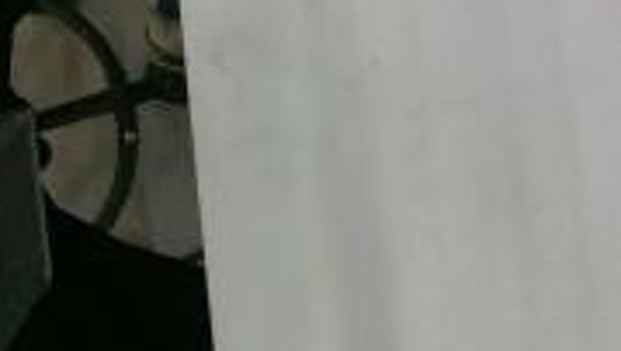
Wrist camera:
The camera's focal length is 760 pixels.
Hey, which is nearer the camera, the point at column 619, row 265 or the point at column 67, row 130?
The point at column 619, row 265

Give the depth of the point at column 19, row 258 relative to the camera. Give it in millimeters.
93mm

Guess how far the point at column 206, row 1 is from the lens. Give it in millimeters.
194mm

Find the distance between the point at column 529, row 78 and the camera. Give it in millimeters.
181mm

